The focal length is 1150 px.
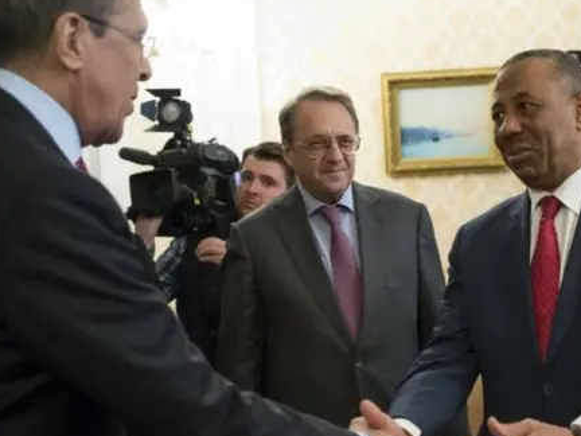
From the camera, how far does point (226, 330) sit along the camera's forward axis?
2894mm

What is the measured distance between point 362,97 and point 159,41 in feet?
3.38

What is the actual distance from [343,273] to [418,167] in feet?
8.05

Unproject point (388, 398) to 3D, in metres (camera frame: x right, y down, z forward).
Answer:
(0.23, 0.43, 2.76)

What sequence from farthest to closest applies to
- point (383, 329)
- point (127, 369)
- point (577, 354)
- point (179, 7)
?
point (179, 7) → point (383, 329) → point (577, 354) → point (127, 369)

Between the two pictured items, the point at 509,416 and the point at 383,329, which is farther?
the point at 383,329

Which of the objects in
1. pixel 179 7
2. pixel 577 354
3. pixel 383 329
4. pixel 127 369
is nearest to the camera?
pixel 127 369

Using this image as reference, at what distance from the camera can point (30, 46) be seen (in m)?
1.54

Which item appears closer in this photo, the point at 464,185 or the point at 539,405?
the point at 539,405

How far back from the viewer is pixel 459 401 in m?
2.26

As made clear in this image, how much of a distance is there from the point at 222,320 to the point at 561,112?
1150mm

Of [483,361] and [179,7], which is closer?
[483,361]

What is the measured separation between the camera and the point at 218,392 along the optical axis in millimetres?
1567

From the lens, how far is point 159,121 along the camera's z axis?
3.36 metres

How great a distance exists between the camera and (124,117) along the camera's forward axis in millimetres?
1644

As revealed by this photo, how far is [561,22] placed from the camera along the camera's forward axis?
17.1 ft

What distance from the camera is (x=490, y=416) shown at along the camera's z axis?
2.14m

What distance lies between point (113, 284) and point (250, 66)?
3931 mm

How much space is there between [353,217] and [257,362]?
439 millimetres

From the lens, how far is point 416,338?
9.37 ft

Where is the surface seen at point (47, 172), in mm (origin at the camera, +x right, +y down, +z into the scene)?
(-296, -55, 1424)

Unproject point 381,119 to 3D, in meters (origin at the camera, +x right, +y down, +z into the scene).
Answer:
(0.42, -0.45, 5.30)

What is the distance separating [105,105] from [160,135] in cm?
313
